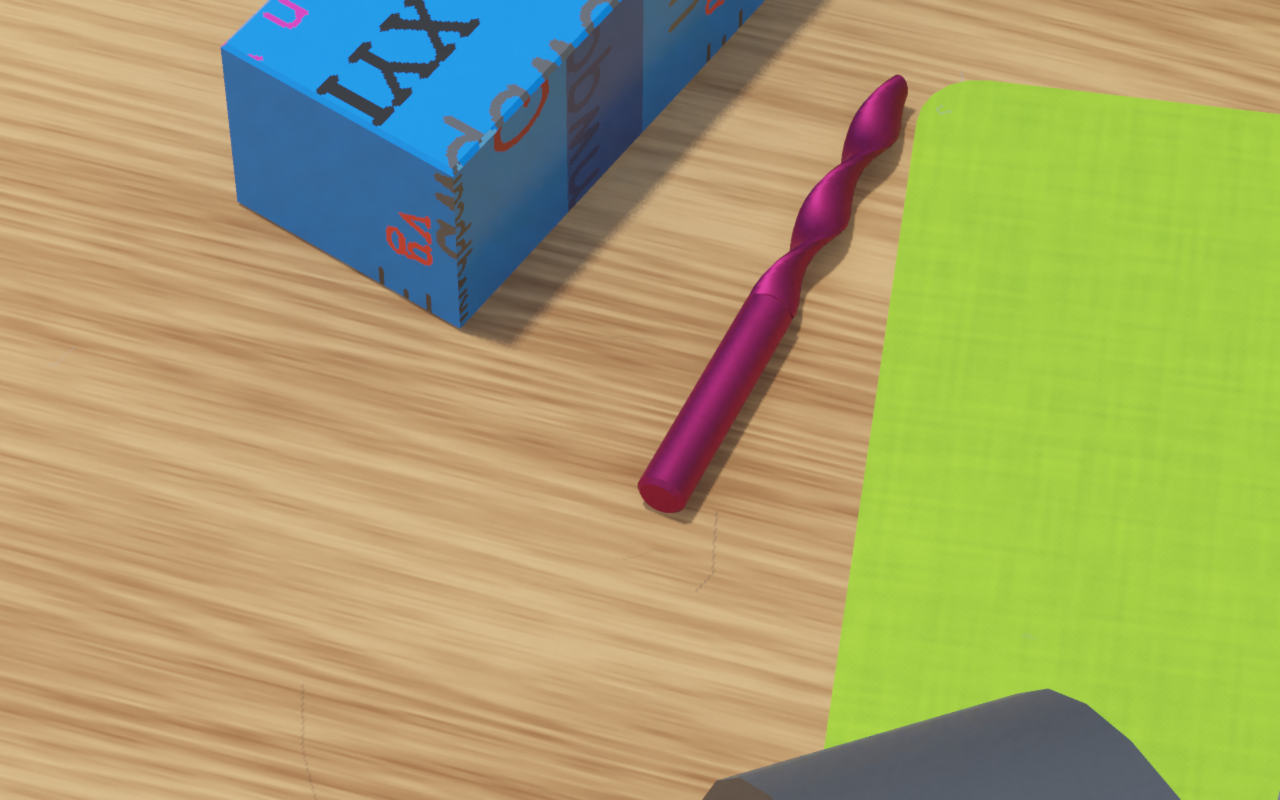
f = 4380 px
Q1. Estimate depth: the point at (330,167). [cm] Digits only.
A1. 71.8

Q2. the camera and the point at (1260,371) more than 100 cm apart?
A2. nope

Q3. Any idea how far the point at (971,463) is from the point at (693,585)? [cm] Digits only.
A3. 5.1

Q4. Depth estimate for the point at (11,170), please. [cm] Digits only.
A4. 74.9

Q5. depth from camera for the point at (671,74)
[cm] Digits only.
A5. 75.3

